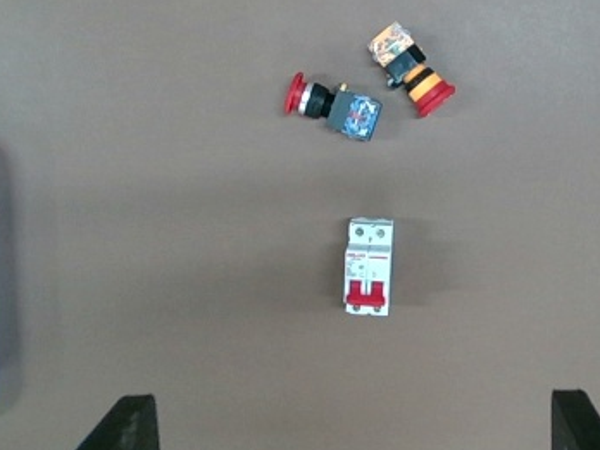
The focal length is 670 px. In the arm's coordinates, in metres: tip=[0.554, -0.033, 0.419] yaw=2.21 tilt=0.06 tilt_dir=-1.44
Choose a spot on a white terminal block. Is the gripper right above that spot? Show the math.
White terminal block: pixel (369, 235)
Going straight down, the gripper lands at: (406, 186)
Gap right in the image: about -0.029 m
Gap up in the image: about -0.034 m
Image right, in the arm's axes = (cos(yaw), sin(yaw)) = (cos(2.21), sin(2.21)) = (-0.597, 0.803)
Image up, in the arm's axes = (-sin(yaw), cos(yaw)) = (-0.803, -0.597)
Move = gap right * image right + gap up * image up = -0.029 * (-0.597, 0.803) + (-0.034) * (-0.803, -0.597) = (0.045, -0.003) m
Goal = tip + move = (0.554, -0.033) + (0.045, -0.003) = (0.599, -0.036) m
Distance to move = sqrt(0.045^2 + (-0.003)^2) = 0.045 m
Lined up (within 0.02 m)? 0.045 >= 0.02, so no
